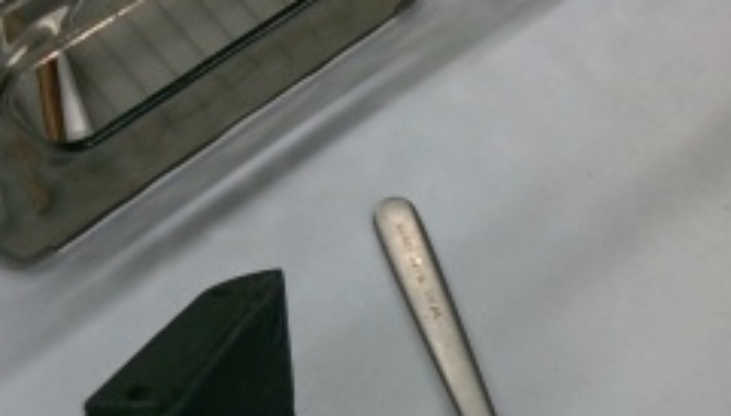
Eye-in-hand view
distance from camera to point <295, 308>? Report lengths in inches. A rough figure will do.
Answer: Around 7 inches.
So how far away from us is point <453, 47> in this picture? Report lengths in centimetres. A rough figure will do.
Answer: It's roughly 21 centimetres from the lens.
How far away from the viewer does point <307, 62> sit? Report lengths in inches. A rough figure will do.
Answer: The depth is 8 inches.
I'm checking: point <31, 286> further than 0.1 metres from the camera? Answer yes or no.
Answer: Yes
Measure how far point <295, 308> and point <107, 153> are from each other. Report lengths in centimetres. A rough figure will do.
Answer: Just about 6 centimetres.
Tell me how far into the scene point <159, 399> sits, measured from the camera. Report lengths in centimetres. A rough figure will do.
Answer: Roughly 7 centimetres.
